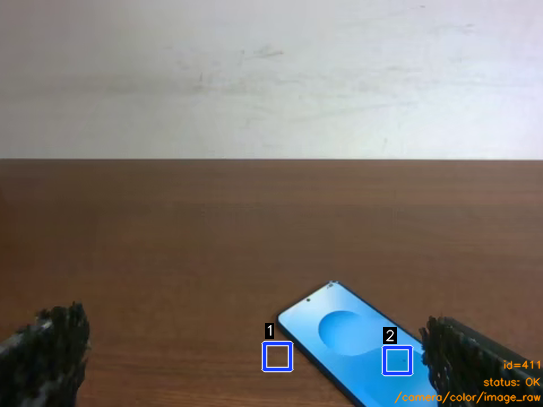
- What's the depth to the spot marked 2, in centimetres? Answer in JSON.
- {"result_cm": 28.2}
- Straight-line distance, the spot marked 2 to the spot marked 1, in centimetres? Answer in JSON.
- {"result_cm": 9.2}
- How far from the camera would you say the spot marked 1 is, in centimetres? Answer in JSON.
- {"result_cm": 28.9}
